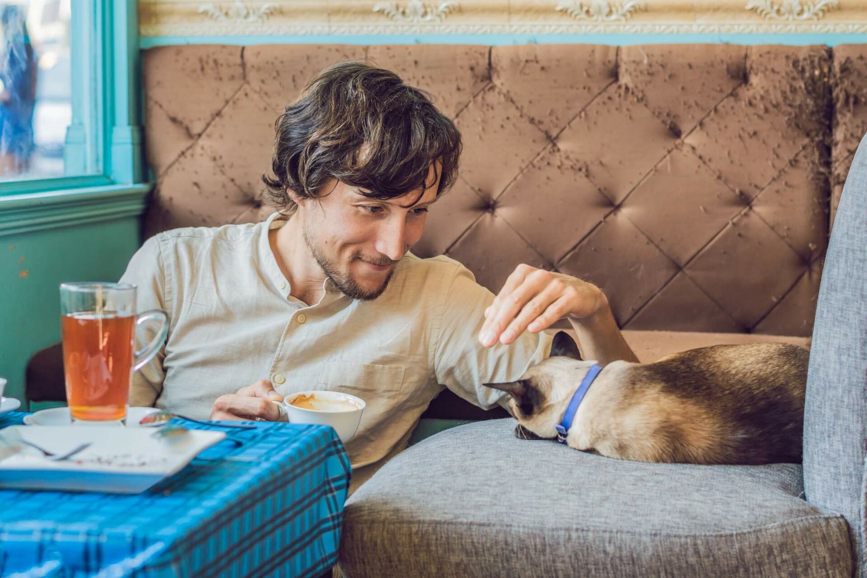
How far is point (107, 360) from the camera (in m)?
0.829
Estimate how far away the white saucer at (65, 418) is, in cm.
91.6
